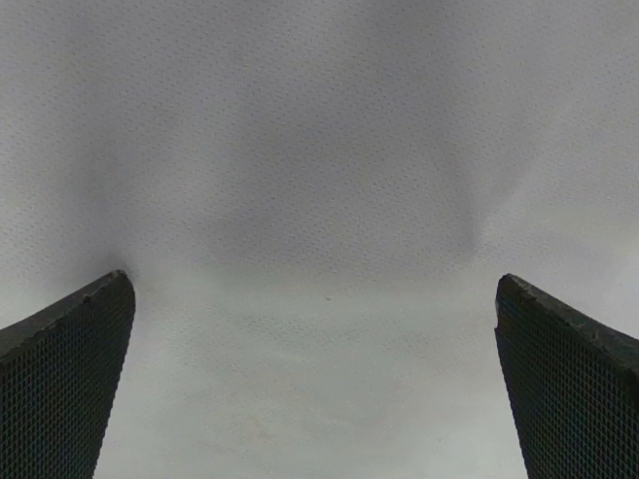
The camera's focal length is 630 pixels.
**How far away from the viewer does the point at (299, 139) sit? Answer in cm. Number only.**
14.1

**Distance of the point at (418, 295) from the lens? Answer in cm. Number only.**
17.1

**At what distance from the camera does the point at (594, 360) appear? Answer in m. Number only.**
0.096

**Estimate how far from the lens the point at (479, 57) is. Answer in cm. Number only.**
13.6

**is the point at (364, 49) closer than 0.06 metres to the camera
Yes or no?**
no

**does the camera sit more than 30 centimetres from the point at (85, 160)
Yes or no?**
no

